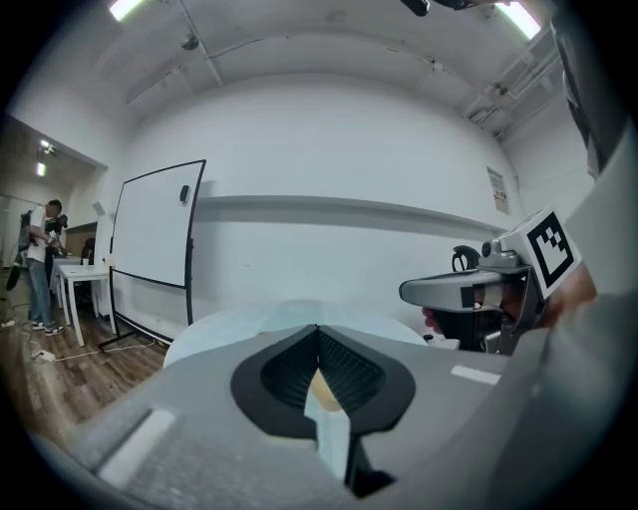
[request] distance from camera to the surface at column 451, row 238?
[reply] Roughly 116.5 centimetres from the viewpoint.
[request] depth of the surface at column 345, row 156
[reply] Around 101.8 centimetres.
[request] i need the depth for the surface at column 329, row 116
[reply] 104.1 centimetres or so.
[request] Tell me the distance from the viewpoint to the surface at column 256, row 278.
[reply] Roughly 110.9 centimetres from the viewpoint.
